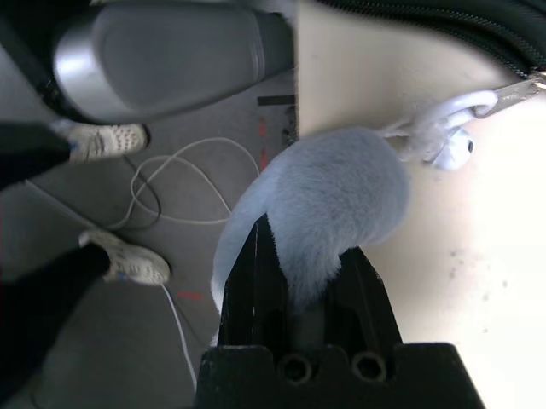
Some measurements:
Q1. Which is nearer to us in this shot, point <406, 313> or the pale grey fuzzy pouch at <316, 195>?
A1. That's the pale grey fuzzy pouch at <316, 195>.

